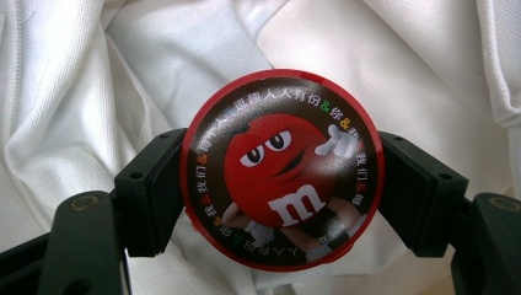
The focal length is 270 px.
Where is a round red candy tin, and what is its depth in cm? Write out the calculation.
Location: (283, 154)
Edge pixels: (181, 170), (382, 170)
Size in pixels = 382 − 181 = 201 px
Actual size ≈ 5.6 cm
Distance = focal length × actual size ÷ size in pixels = 270 × 5.6 ÷ 201 = 7.5 cm
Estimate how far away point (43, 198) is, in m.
0.116
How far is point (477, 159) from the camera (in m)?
0.134
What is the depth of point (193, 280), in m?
0.109
